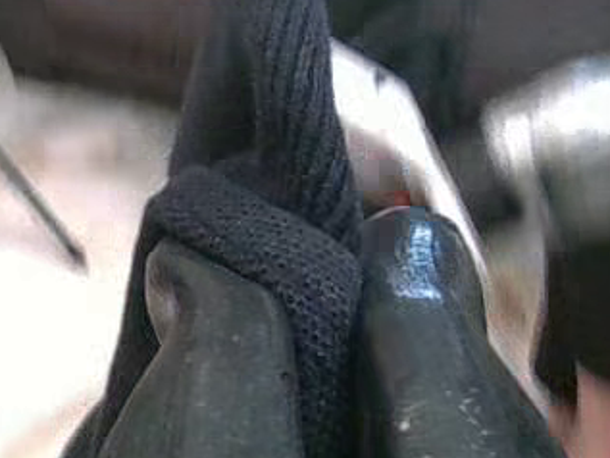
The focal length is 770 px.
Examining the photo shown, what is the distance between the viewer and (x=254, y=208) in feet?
0.264

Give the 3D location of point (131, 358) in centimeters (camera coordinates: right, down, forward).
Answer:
(-2.5, 1.9, 11.0)

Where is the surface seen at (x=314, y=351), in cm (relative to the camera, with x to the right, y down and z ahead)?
(0.1, 1.1, 7.0)

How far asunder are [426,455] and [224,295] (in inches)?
0.92

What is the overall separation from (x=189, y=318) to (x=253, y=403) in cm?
1.3

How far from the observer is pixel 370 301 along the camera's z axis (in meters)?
0.075

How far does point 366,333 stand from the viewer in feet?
0.233

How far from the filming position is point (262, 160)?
0.282 feet

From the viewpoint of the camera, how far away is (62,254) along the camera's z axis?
1.354 m

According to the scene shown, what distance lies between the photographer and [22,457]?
101.3cm

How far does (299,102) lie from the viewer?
8.5 cm

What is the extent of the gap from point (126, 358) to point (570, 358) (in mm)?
894

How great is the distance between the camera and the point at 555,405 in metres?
1.006

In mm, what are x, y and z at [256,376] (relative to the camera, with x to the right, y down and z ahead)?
(-4, 12, 61)

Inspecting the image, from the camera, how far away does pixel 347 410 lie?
0.069m
